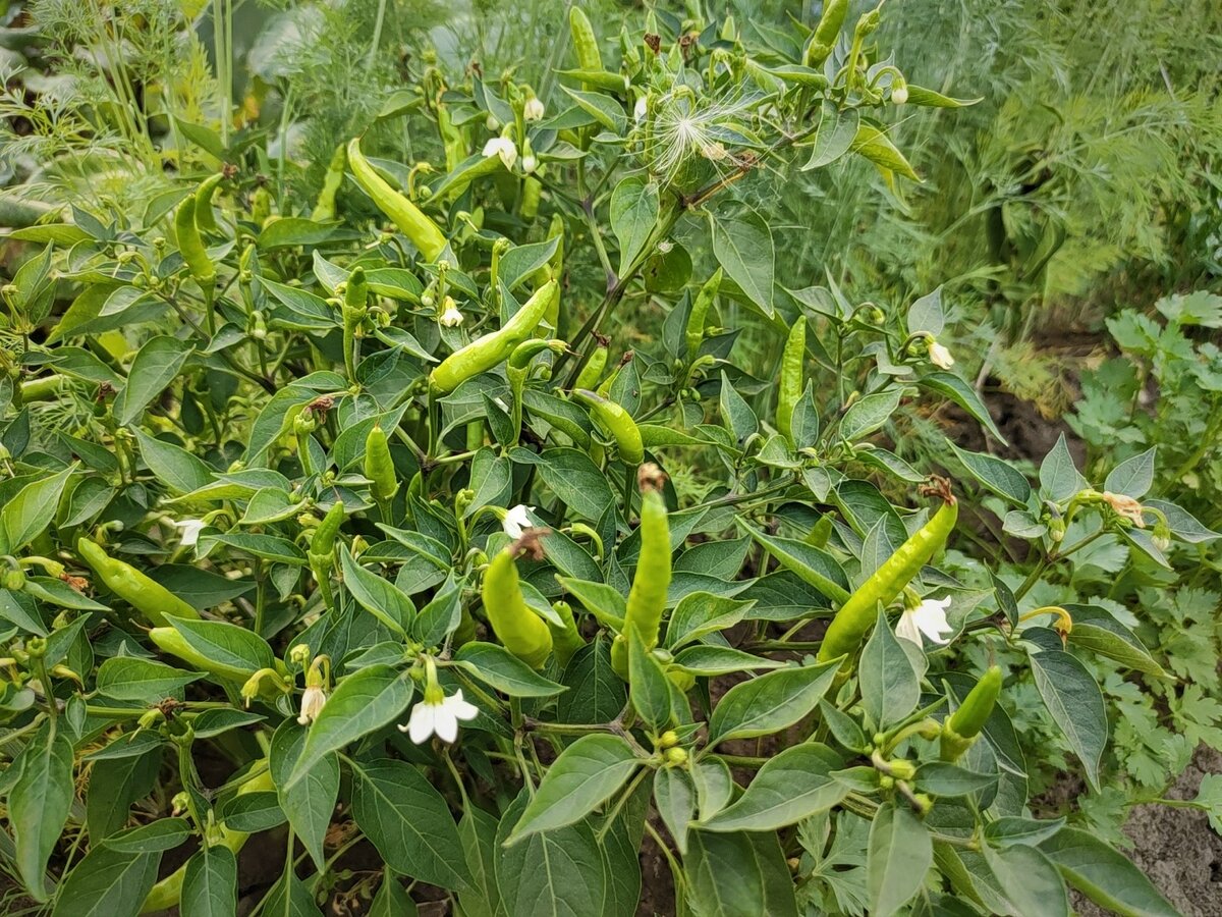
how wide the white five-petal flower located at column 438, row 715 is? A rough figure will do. Approximately 2cm
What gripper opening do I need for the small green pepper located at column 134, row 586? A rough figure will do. Approximately 1cm
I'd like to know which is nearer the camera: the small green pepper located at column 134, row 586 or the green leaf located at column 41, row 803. The green leaf
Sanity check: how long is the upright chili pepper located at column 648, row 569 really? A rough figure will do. Approximately 6cm
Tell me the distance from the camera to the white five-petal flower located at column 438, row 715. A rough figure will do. Approximately 29cm
